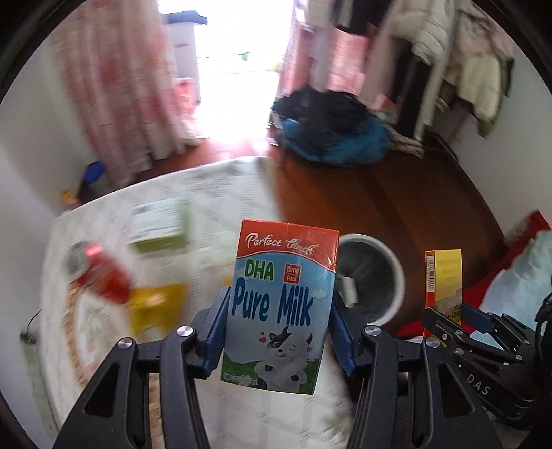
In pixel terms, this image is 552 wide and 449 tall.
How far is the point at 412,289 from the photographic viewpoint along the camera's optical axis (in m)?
0.784

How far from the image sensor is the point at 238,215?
0.355m

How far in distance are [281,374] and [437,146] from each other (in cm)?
201.6

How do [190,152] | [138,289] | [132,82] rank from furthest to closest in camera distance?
[190,152], [132,82], [138,289]

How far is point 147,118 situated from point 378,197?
1.262m

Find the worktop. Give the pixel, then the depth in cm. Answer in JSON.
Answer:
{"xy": [214, 193], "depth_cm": 37.5}

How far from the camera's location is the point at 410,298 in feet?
2.504

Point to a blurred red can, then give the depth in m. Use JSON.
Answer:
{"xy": [103, 276], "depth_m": 0.201}

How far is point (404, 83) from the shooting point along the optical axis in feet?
3.030

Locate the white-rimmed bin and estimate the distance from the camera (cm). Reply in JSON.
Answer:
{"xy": [390, 262], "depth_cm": 54.6}

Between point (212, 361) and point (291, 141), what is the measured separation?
40.95 inches

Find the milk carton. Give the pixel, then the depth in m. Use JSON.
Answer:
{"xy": [279, 307], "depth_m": 0.091}

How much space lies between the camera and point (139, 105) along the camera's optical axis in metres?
0.717

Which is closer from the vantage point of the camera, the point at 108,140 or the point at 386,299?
the point at 386,299

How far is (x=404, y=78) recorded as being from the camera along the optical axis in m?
0.894

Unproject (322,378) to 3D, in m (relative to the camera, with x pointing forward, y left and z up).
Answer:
(0.237, -0.058, -0.195)

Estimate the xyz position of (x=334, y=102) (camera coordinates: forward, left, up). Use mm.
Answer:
(875, -270, 652)

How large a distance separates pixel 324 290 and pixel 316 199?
912 millimetres

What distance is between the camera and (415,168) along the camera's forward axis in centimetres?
119.8

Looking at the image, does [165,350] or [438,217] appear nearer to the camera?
[165,350]

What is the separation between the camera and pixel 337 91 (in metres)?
0.975
